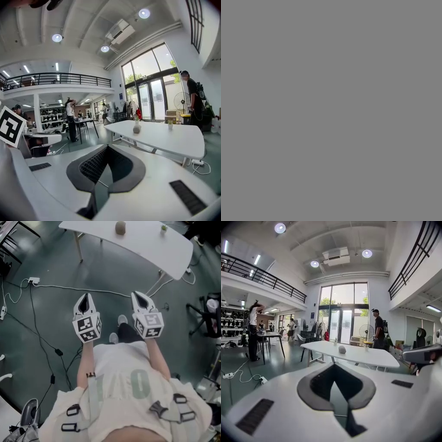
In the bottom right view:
Input: What's the depth of the spot at pixel 331,284 in this frame? Roughly is fine.
Output: about 4.2 metres
Input: Judging from the image, how far is the spot at pixel 331,284 from the table at 376,358? Roughly is fine.
Output: about 5.3 metres
Input: Pick the nearer of the table at 376,358 and the spot at pixel 307,316.
Output: the table at 376,358
Input: So is the spot at pixel 363,301 further from the camera than 8 metres, would you say? (Y/N)
Output: N
Input: Which has the larger distance to the camera, the spot at pixel 344,278 or the spot at pixel 305,291?
Output: the spot at pixel 305,291
